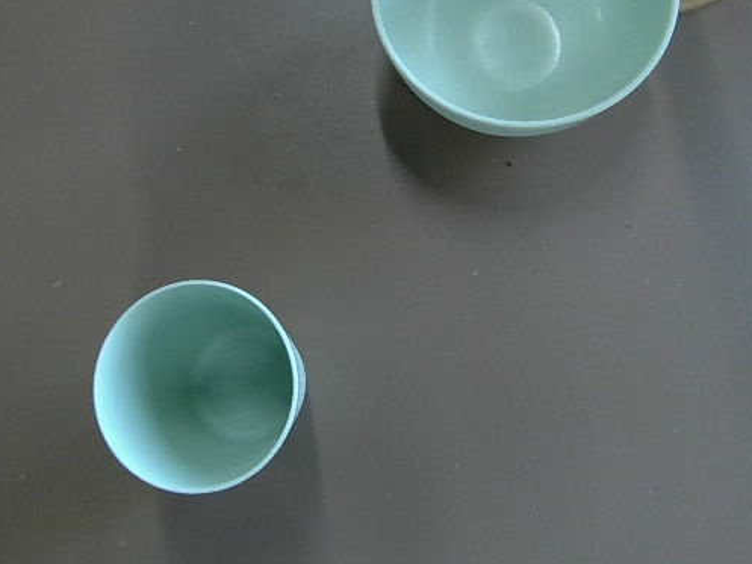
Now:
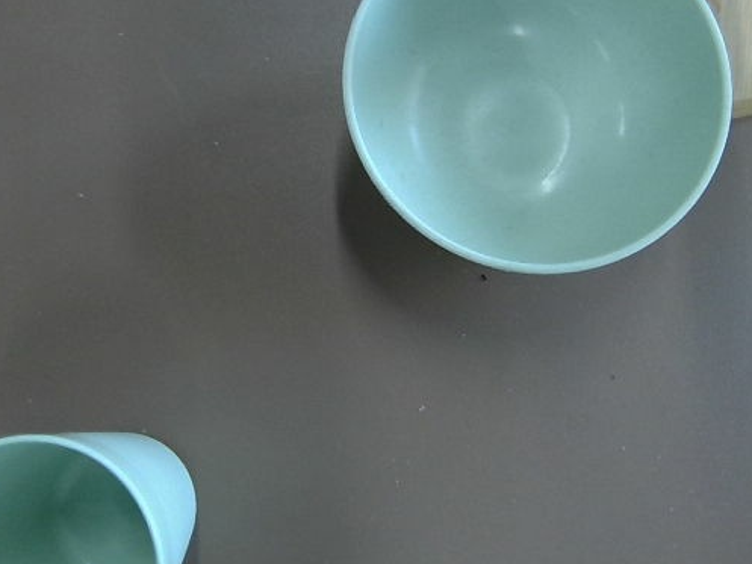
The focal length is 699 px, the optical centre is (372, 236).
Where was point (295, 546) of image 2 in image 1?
[389, 396]
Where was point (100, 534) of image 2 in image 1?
[232, 407]
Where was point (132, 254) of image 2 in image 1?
[225, 189]
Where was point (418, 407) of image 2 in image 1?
[471, 273]
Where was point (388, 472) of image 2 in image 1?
[455, 328]
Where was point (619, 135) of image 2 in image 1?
[599, 29]
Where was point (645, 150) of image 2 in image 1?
[620, 33]
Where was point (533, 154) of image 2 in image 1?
[533, 59]
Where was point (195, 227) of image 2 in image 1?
[272, 160]
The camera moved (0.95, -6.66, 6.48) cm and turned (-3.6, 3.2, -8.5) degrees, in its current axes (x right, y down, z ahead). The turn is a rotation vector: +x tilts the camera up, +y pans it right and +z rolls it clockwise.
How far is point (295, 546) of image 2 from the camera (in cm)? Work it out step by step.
Same point in image 1: (389, 396)
Lens distortion: small
With the camera's turn undone = (389, 396) rotated by (3.6, -3.2, 8.5) degrees = (330, 349)
Disparity in y = 349 - 546 = -197 px
Pixels from centre = 349 - 236 = 113 px
Depth = (focal length · move down - pixels from centre · move ahead) / disparity = (699 · (-6.66) - 113 · 6.48) / (-197) = (-4655.34 - 732.24) / (-197) = -5387.58 / (-197) = 27.3 cm
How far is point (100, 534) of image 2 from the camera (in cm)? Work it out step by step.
Same point in image 1: (232, 407)
Lens distortion: small
With the camera's turn undone = (232, 407) rotated by (3.6, -3.2, 8.5) degrees = (172, 338)
Disparity in y = 338 - 534 = -196 px
Pixels from centre = 338 - 236 = 102 px
Depth = (focal length · move down - pixels from centre · move ahead) / disparity = (699 · (-6.66) - 102 · 6.48) / (-196) = (-4655.34 - 660.96) / (-196) = -5316.3 / (-196) = 27.1 cm
